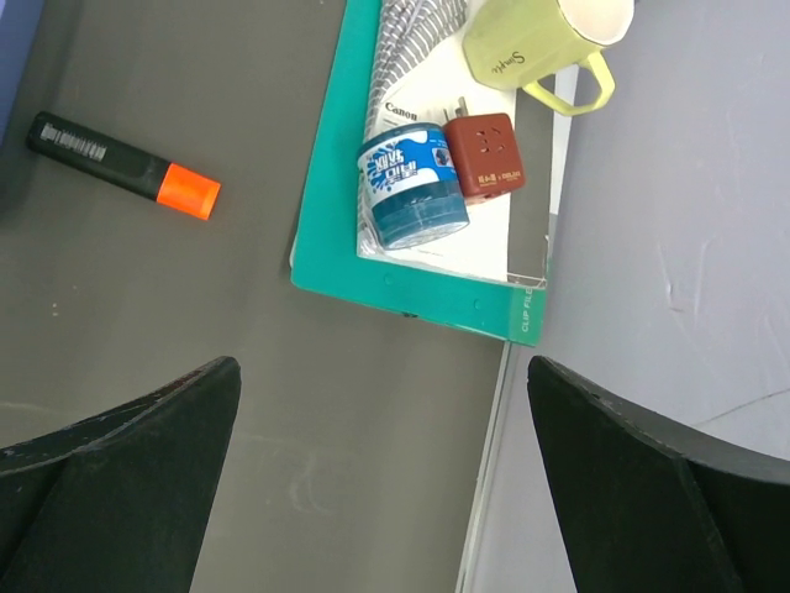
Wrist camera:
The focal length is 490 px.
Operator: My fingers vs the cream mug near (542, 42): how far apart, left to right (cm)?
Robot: The lateral shift required before the jaws line up with the cream mug near (542, 42) is 11.0 cm right.
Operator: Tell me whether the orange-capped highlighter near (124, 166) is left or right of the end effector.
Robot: To line up with the orange-capped highlighter near (124, 166), the gripper must shift left.
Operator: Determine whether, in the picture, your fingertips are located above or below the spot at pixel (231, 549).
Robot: In the picture, the fingertips are above the spot at pixel (231, 549).
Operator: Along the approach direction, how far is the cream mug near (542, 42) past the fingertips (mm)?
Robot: In the gripper's forward direction, the gap from the tips to the cream mug near (542, 42) measures 280 mm.
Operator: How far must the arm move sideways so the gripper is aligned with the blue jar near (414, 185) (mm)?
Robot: The left-right offset of the blue jar near (414, 185) with respect to the end effector is 17 mm right.
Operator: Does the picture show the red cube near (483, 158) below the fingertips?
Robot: No.
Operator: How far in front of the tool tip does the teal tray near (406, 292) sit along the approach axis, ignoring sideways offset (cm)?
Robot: Measured along the approach axis, the fingertips are short of the teal tray near (406, 292) by 16.8 cm.
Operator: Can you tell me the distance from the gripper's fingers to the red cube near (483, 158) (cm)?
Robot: From the end effector fingertips to the red cube near (483, 158) it is 24.4 cm.
